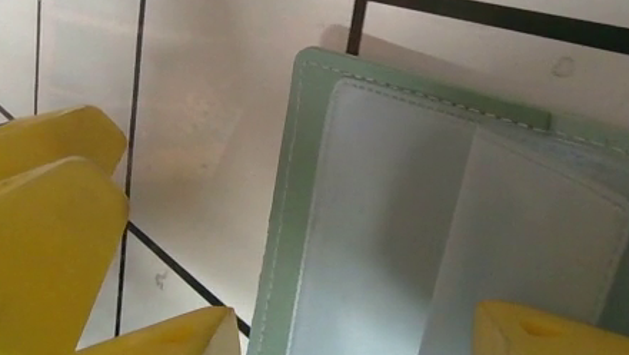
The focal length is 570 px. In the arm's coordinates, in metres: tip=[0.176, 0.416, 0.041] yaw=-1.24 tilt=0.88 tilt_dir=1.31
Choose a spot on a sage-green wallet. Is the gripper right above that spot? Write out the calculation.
Sage-green wallet: pixel (432, 198)
Going straight down, the gripper lands at: (443, 296)
Error right in the image ≈ -0.003 m
Error up in the image ≈ 0.019 m
Image right, in the arm's axes = (cos(yaw), sin(yaw)) = (cos(-1.24), sin(-1.24)) = (0.325, -0.946)
Image up, in the arm's axes = (-sin(yaw), cos(yaw)) = (0.946, 0.325)
Move = error right * image right + error up * image up = -0.003 * (0.325, -0.946) + 0.019 * (0.946, 0.325) = (0.017, 0.009) m
Target = tip + move = (0.176, 0.416) + (0.017, 0.009) = (0.193, 0.425) m
Distance to move = sqrt(0.017^2 + 0.009^2) = 0.019 m
Lined up (within 0.02 m)? 0.019 < 0.02, so yes
